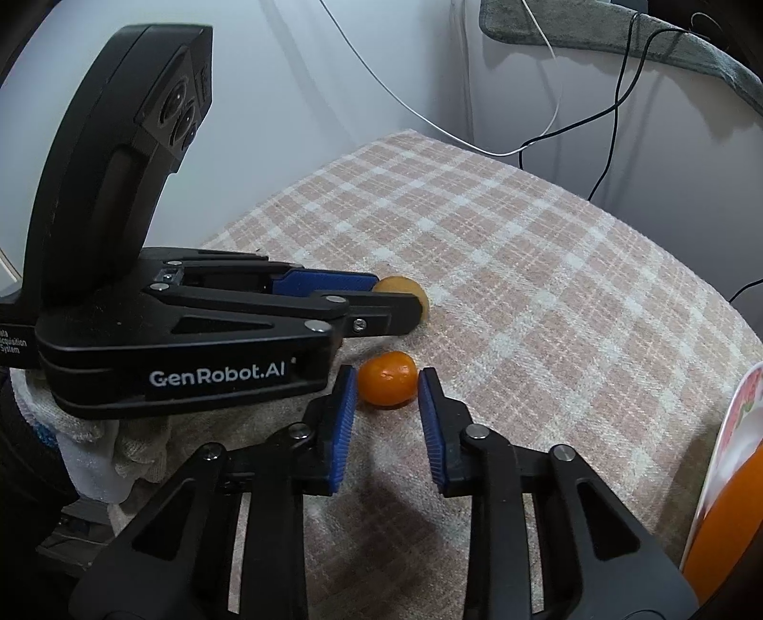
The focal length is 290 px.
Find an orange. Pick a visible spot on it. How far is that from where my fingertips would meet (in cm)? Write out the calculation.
Where the fingertips would meet: at (386, 382), depth ~ 12.9 cm
Orange: at (387, 379), depth ~ 12.1 cm
Ahead = object depth - fingertip depth = 12.1 - 12.9 = -0.8 cm
Right of the fingertips ~ 0.1 cm
Down from the fingertips ~ -0.3 cm
Distance = sqrt(ahead**2 + right**2 + down**2) = sqrt((-0.8)**2 + 0.1**2 + (-0.3)**2) = 0.9 cm
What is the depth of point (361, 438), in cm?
12.2
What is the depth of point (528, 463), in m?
0.064
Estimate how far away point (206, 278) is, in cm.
11.7
